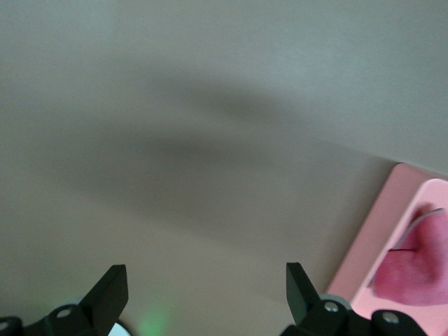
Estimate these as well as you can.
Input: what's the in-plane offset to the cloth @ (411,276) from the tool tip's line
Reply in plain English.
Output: Centering the claw on the cloth means moving it 12.2 inches right and 5.6 inches down.
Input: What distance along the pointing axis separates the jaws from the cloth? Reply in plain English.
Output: The cloth lies ahead of the gripper tips, along the gripper axis, by 9.8 inches.
